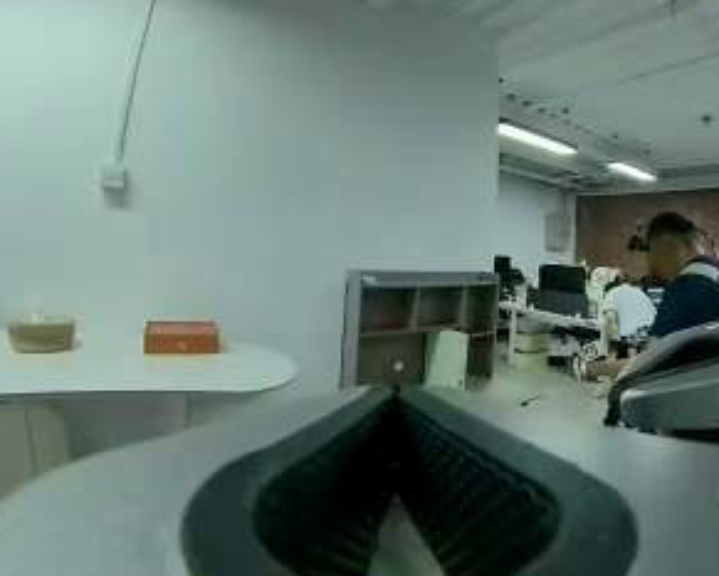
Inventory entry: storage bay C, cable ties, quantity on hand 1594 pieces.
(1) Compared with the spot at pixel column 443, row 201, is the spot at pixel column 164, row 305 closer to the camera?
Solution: Yes.
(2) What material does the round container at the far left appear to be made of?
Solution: It appears to be made of a woven, wicker-like material.
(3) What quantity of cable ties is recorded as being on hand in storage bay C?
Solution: The recorded quantity on hand is 1594 pieces.
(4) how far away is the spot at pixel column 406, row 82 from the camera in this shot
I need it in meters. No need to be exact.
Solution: Around 1.7 meters.
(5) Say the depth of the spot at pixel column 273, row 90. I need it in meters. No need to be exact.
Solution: Around 1.4 meters.
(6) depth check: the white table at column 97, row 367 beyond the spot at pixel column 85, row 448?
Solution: No.
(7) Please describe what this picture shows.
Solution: The picture shows an indoor workspace viewed past a dark gripper, with a white rounded table holding a tan container and an orange-brown box, a grey shelving unit against a pale wall, and people near desks in the background on the right.
